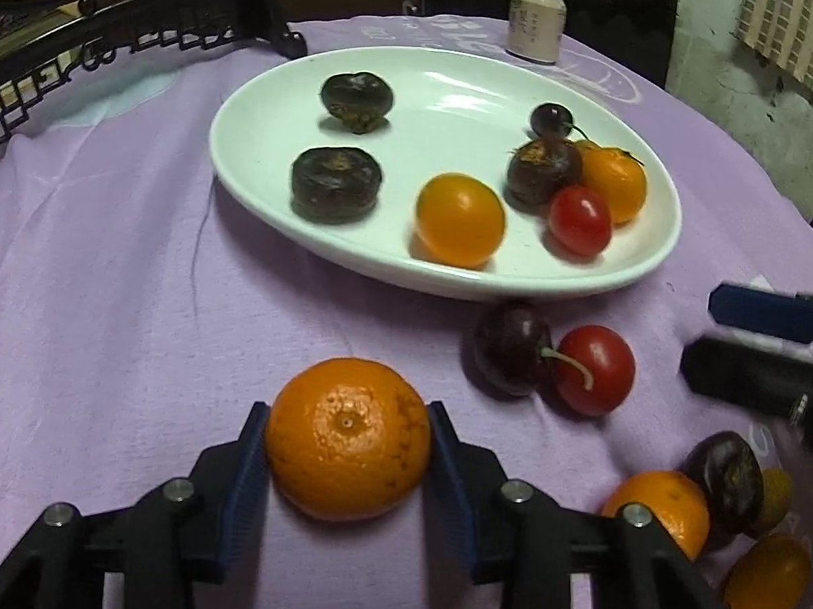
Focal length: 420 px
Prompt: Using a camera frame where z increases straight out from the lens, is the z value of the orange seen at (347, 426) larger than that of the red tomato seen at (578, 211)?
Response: No.

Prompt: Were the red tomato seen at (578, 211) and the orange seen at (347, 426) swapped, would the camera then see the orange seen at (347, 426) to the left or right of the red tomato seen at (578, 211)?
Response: Right.

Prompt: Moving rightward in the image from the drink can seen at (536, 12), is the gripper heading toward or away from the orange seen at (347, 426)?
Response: Away from.

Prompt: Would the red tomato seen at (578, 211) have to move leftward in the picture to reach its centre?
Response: Yes.

